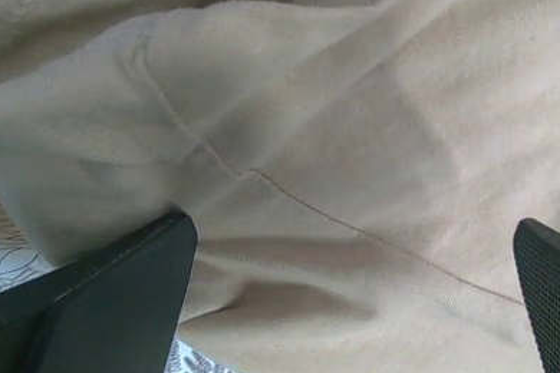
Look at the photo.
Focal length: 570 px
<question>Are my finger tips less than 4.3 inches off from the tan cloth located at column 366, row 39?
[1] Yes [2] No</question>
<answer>1</answer>
